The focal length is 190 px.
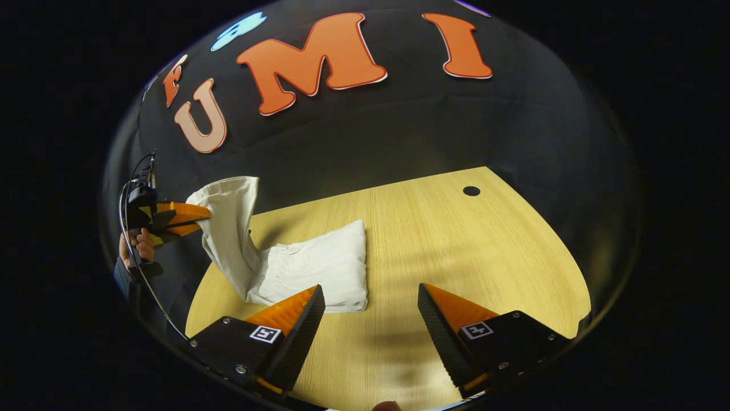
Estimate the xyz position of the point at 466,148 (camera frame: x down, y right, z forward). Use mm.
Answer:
(-231, 332, 504)

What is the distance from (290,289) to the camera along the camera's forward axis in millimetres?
338

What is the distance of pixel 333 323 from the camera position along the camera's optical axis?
11.16 inches

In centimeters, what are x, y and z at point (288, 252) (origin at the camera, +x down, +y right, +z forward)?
(12.6, -20.3, 43.9)

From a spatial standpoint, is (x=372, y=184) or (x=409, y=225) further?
(x=372, y=184)

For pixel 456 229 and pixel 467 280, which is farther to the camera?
pixel 456 229

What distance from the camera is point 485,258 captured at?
304 millimetres

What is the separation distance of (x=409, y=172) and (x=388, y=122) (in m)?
0.21

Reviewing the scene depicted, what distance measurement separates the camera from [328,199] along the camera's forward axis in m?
0.67

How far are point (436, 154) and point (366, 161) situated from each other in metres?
0.23

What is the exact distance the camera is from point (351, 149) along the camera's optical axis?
0.53 m

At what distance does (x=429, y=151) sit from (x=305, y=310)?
568 millimetres

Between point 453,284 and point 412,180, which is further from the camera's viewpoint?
point 412,180

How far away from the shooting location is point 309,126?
18.09 inches

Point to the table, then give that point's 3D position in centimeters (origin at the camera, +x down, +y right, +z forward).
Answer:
(457,252), at (10.0, 19.2, 34.1)

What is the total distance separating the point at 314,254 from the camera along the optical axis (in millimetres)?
396

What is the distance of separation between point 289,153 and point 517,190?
2.600 feet

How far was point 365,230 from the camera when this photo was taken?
1.578ft
